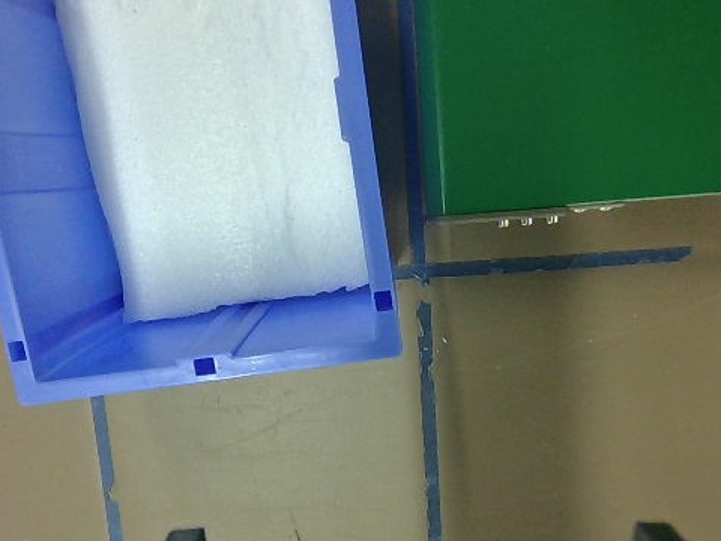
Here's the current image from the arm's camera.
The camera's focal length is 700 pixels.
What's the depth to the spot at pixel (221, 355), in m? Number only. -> 0.353
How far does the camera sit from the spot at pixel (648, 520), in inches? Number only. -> 20.0
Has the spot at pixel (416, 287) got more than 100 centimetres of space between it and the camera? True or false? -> false
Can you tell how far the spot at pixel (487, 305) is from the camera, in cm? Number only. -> 48.6
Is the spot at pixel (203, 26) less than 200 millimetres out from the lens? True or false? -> false
